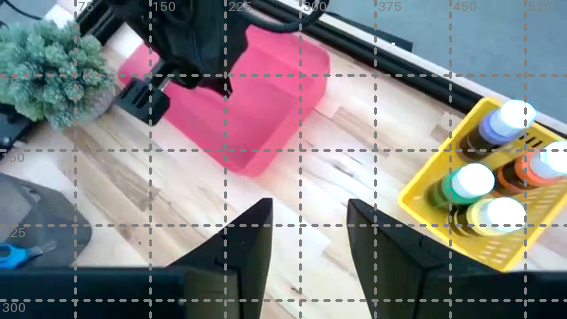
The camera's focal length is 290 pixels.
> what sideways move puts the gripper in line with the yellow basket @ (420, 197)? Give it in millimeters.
For the yellow basket @ (420, 197): 146 mm right.
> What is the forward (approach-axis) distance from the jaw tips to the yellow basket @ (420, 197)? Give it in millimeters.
The yellow basket @ (420, 197) is 203 mm ahead.
